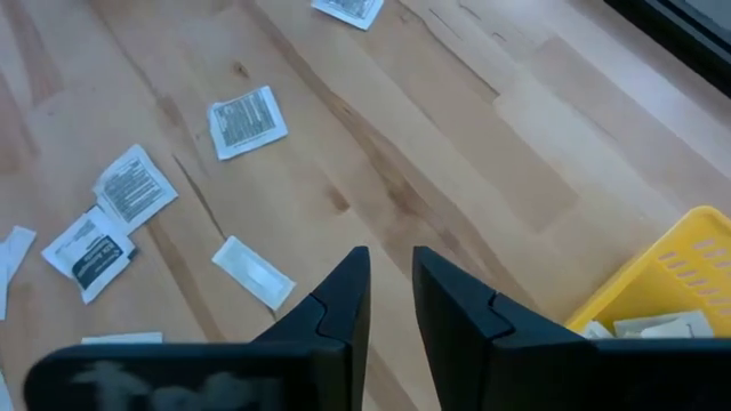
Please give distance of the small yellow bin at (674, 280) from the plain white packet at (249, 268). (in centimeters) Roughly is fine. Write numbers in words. twenty-eight centimetres
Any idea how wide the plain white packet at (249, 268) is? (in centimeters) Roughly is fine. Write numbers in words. two centimetres
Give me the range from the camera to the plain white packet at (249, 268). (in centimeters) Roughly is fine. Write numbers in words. twenty-six centimetres
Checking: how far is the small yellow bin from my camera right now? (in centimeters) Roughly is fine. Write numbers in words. twenty-three centimetres
